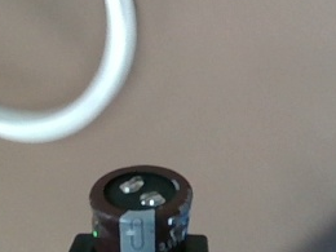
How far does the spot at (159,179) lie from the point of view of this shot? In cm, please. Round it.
16 cm
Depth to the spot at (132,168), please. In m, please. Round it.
0.16 m
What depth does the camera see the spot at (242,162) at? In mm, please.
359 mm
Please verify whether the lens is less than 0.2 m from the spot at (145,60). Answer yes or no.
no
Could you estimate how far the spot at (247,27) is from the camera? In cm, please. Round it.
33 cm
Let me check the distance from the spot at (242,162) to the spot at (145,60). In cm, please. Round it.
10 cm
